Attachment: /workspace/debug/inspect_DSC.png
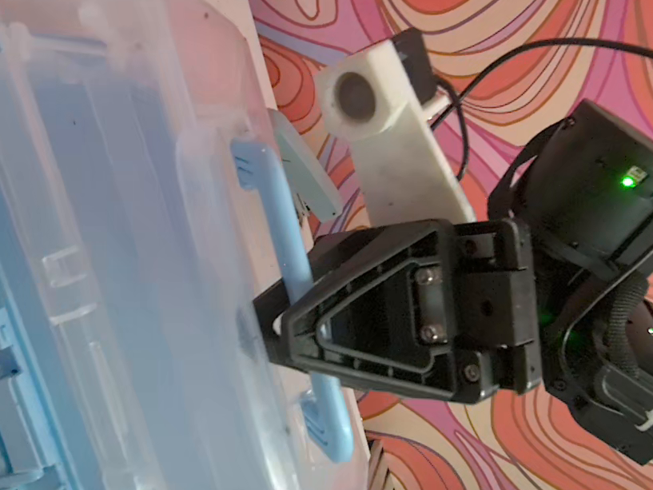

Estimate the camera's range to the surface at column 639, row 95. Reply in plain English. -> The estimated depth of the surface at column 639, row 95 from the camera is 66.2 centimetres.
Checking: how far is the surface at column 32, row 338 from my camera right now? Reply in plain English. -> The distance from the camera to the surface at column 32, row 338 is 15.9 centimetres.
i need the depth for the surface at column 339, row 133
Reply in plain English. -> The distance from the camera to the surface at column 339, row 133 comes out to 24.3 centimetres.
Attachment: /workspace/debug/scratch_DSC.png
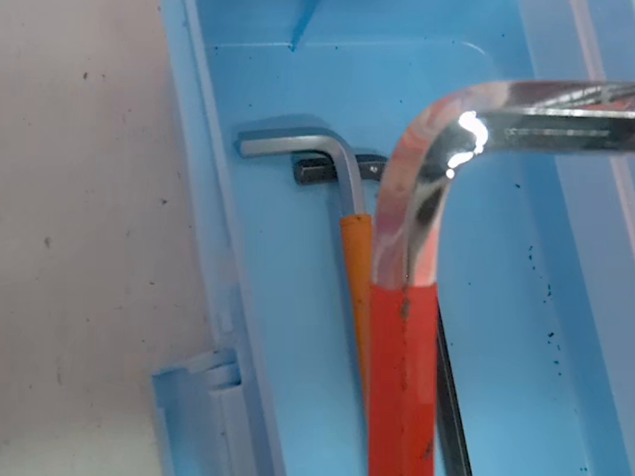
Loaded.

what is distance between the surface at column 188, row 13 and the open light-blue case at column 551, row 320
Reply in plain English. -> Taking depth into account, the surface at column 188, row 13 and the open light-blue case at column 551, row 320 are 18.0 centimetres apart.
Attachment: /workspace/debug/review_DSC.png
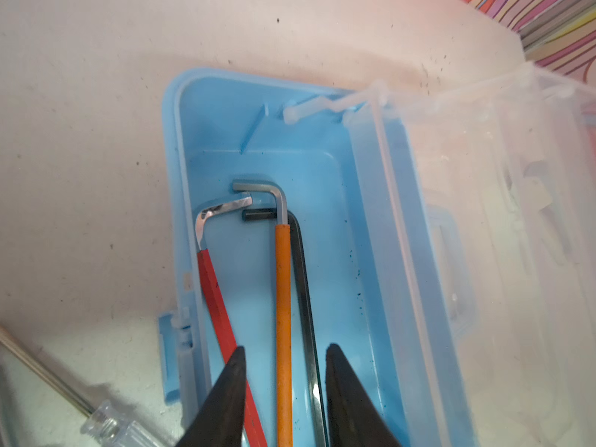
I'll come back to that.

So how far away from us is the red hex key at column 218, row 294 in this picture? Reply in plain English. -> In this image, the depth of the red hex key at column 218, row 294 is roughly 16.1 centimetres.
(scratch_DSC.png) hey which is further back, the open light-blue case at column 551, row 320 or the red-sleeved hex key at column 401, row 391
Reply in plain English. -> As for the open light-blue case at column 551, row 320 and the red-sleeved hex key at column 401, row 391, the farther away is the open light-blue case.
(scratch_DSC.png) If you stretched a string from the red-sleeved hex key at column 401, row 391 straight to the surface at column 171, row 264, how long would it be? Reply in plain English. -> A string stretched from the red-sleeved hex key at column 401, row 391 to the surface at column 171, row 264 would measure 13.0 centimetres.
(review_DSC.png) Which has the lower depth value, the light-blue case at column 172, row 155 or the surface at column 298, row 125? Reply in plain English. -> The light-blue case at column 172, row 155 and the surface at column 298, row 125 differ in depth, and the closer of them is the light-blue case at column 172, row 155.
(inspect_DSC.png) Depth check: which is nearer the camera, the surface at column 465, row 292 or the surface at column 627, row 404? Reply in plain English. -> Comparing the surface at column 465, row 292 with the surface at column 627, row 404, the nearer to the camera is the surface at column 465, row 292.
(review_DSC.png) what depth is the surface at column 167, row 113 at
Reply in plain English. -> Along the camera's viewing axis, the surface at column 167, row 113 is 10.8 centimetres out.
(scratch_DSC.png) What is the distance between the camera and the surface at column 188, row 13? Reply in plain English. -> The surface at column 188, row 13 has a depth from the camera of 14.3 centimetres.
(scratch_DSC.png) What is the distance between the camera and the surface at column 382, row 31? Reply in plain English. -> The surface at column 382, row 31 appears at a camera distance of 23.4 centimetres.
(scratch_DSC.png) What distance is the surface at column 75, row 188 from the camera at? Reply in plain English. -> The surface at column 75, row 188 is at a depth of 19.8 centimetres.
